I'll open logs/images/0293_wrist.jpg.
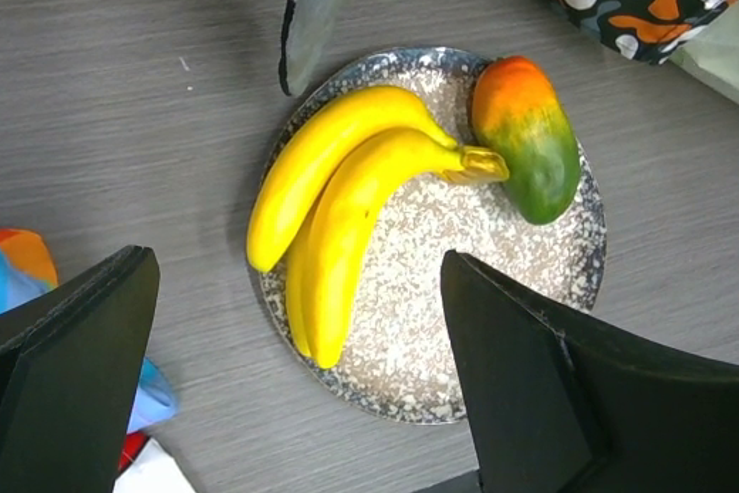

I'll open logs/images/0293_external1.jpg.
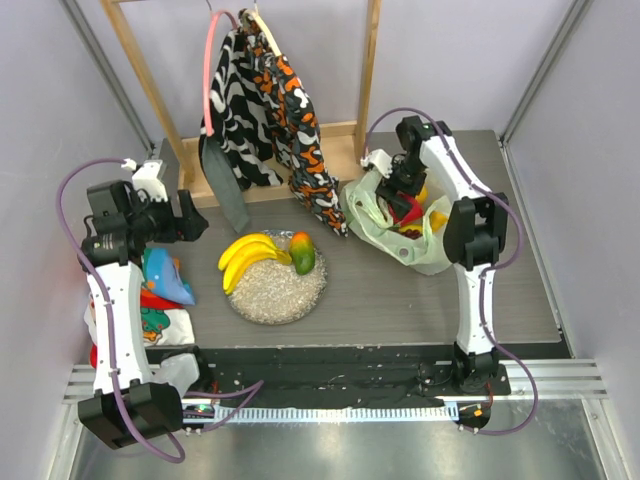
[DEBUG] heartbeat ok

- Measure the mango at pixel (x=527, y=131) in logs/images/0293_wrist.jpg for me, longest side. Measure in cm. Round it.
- 11 cm
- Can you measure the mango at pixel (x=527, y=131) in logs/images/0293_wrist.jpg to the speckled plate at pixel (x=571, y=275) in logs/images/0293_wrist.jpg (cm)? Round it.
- 13 cm
